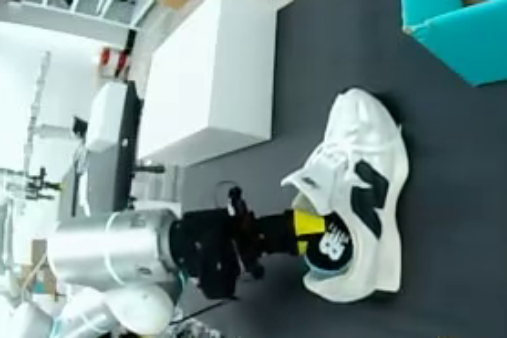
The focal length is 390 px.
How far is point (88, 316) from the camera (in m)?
0.519
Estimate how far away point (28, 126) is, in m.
3.196
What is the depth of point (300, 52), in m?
0.690
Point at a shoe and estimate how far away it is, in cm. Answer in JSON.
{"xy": [354, 174], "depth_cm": 46.7}
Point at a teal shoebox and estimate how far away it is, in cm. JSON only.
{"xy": [484, 35], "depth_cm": 30.8}
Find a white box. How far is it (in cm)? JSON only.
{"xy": [212, 72], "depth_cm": 64.5}
